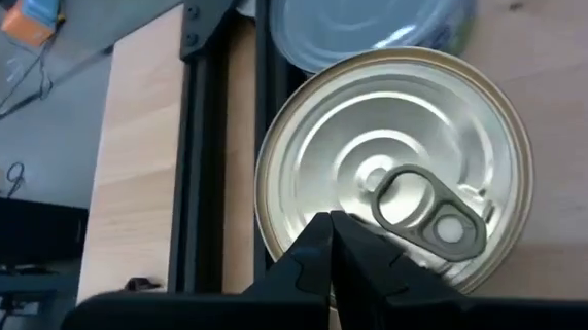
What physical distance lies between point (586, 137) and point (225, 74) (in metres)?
0.17

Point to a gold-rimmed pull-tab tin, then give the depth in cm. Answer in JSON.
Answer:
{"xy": [395, 192], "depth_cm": 10.7}

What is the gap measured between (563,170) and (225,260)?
0.15 m

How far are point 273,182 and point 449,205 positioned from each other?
5.7 centimetres

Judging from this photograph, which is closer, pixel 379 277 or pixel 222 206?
pixel 379 277

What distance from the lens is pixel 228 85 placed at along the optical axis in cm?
20.2

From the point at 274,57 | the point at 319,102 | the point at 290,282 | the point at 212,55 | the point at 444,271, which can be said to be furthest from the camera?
the point at 212,55

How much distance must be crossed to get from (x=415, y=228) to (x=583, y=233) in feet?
0.17

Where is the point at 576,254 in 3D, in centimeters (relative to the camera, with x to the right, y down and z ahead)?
(8.6, 2.7, 10.1)

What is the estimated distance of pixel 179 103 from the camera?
219 mm

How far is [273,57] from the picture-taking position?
169 millimetres

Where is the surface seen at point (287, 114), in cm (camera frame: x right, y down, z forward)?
(-0.2, -1.8, 12.0)

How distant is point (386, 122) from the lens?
0.11 m

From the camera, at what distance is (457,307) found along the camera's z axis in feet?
0.12

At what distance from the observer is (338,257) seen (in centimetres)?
8.3

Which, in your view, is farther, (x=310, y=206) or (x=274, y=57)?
(x=274, y=57)

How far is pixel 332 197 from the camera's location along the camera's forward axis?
0.12 meters

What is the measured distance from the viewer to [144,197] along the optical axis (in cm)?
21.7
